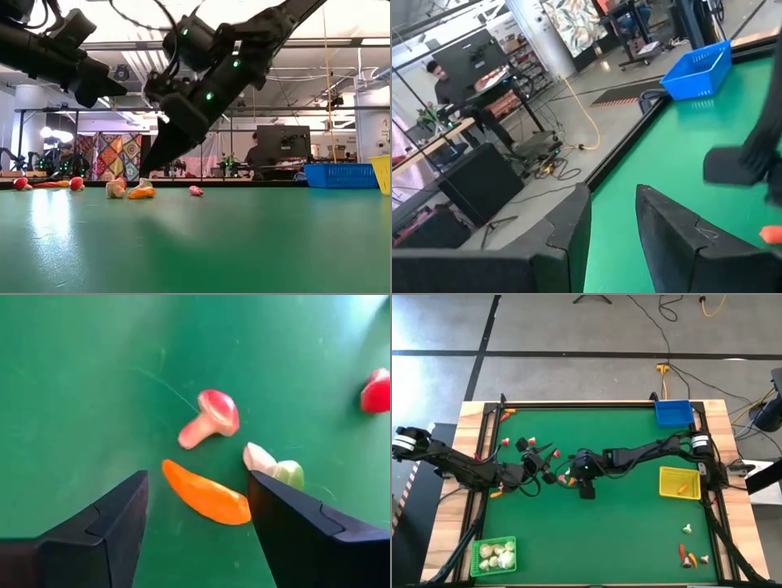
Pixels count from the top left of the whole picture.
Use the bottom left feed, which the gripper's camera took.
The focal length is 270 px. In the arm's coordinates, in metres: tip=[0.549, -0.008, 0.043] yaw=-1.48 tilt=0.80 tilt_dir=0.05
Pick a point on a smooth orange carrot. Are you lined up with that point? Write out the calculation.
Smooth orange carrot: pixel (205, 493)
Spot straight below the gripper: (196, 502)
Gap right in the image: about 0.005 m
Gap up in the image: about 0.004 m
Image right, in the arm's axes = (cos(yaw), sin(yaw)) = (cos(-1.48), sin(-1.48)) = (0.091, -0.996)
Image up, in the arm's axes = (-sin(yaw), cos(yaw)) = (0.996, 0.091)
Move = gap right * image right + gap up * image up = 0.005 * (0.091, -0.996) + 0.004 * (0.996, 0.091) = (0.004, -0.005) m
New position = tip + move = (0.549, -0.008) + (0.004, -0.005) = (0.553, -0.013) m
Length of the move = sqrt(0.004^2 + (-0.005)^2) = 0.006 m
Lined up (within 0.02 m)? 0.006 < 0.02, so yes
